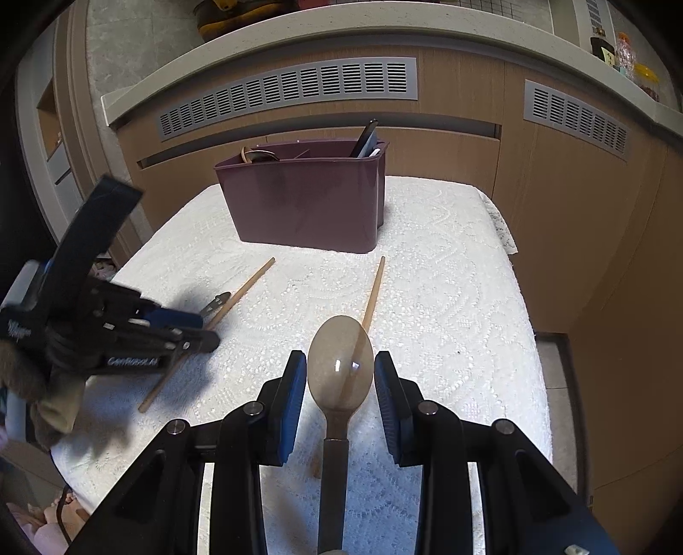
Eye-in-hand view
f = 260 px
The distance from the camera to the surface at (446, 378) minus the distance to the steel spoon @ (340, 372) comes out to 1.4 inches.
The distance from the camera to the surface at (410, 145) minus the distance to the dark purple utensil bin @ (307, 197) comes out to 6.2 inches.
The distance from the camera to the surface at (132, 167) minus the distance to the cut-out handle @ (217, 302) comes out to 11.4 inches.
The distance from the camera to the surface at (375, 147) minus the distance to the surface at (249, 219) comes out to -2.2 inches.
